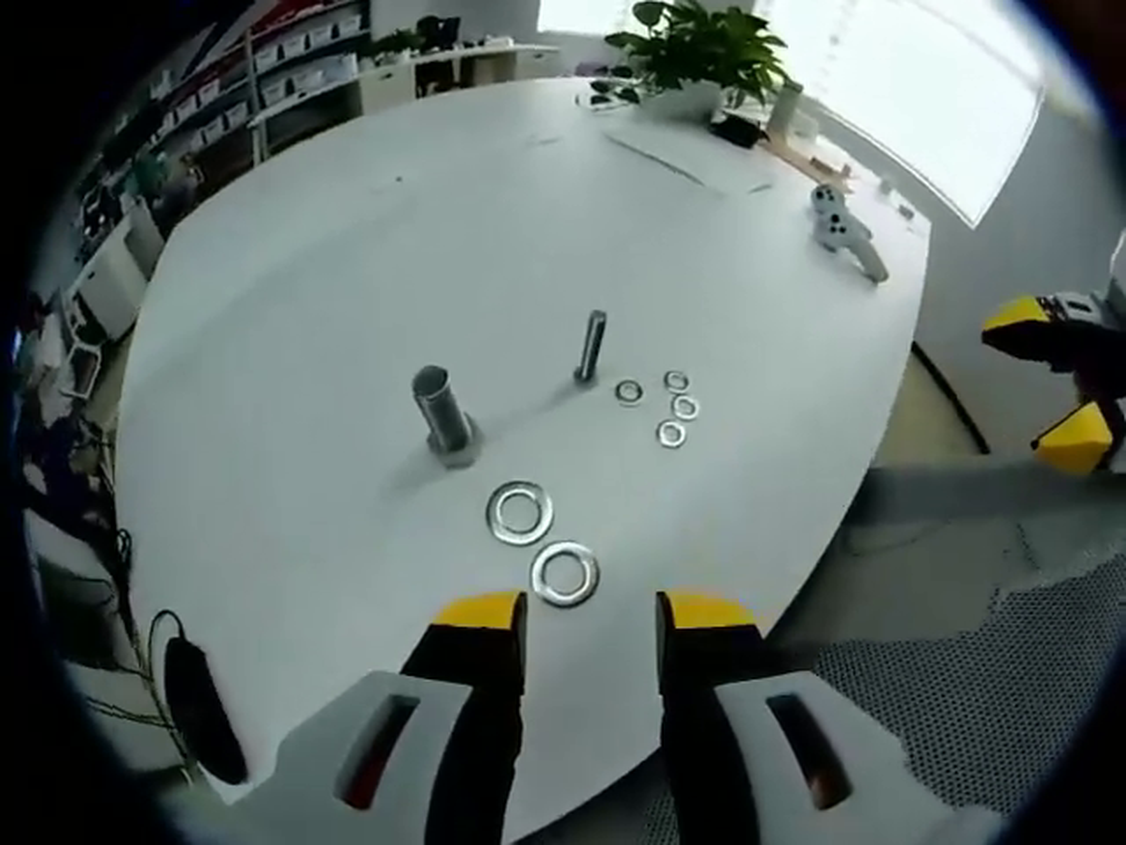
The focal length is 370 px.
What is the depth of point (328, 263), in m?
0.272
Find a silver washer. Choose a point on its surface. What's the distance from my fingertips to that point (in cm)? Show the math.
Where the fingertips would meet: pixel (581, 571), depth ≈ 12.4 cm
Silver washer: pixel (565, 599), depth ≈ 17.8 cm
Ahead = object depth − fingertip depth = 17.8 − 12.4 = 5.4 cm
Right of the fingertips ≈ -0.9 cm
Down from the fingertips ≈ 3.8 cm
Total distance = √(ahead² + right² + down²) = √(5.4² + (-0.9)² + 3.8²) = 6.7 cm
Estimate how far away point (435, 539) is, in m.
0.183
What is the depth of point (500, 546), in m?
0.186
